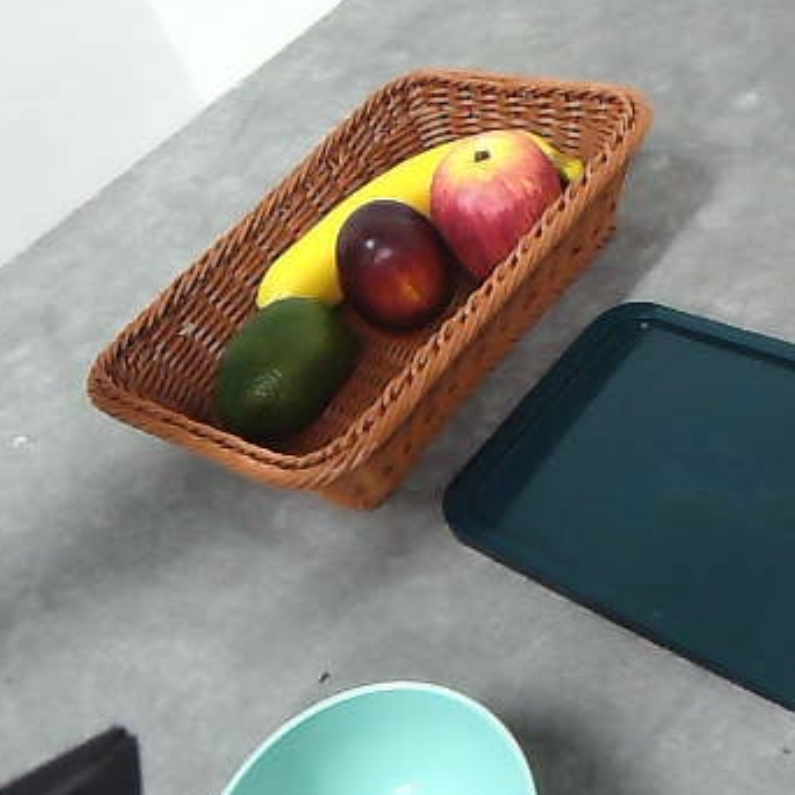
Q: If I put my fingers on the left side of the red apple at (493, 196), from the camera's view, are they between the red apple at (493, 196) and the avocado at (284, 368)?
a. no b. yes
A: b. yes
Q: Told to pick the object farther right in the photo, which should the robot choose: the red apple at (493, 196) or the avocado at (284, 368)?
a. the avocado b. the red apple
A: b. the red apple
